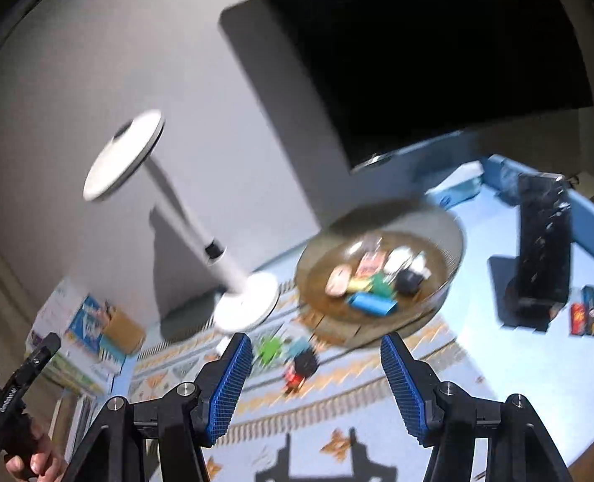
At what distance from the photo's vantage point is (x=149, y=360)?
1.709 feet

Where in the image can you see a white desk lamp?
(244,297)

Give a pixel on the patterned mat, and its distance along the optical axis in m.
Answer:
(353,397), 0.268 m

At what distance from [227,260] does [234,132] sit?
0.826ft

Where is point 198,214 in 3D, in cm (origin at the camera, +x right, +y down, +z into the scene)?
(-21.0, -6.0, 51.9)

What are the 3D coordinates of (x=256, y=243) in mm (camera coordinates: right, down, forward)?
(-90, 5, 569)

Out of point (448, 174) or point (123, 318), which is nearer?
point (448, 174)

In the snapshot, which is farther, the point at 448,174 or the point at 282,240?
the point at 282,240

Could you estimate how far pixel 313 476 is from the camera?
199 mm

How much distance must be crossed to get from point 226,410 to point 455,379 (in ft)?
0.893

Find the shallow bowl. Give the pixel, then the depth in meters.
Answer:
(437, 230), 0.390 meters

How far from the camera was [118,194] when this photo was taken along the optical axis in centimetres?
46.7

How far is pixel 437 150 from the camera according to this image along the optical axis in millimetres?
498

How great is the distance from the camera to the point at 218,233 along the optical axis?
0.545 metres

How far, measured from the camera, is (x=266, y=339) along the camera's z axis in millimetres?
418

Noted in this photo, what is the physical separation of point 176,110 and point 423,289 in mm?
537

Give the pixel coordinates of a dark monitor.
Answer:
(437,59)

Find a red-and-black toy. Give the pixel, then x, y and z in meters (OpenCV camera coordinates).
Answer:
[301, 370], at (0.004, 0.171, 0.312)

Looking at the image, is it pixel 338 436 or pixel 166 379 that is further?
pixel 166 379

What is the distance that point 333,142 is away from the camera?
481 mm

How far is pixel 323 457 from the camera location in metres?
0.216

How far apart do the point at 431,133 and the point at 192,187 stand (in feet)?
1.522
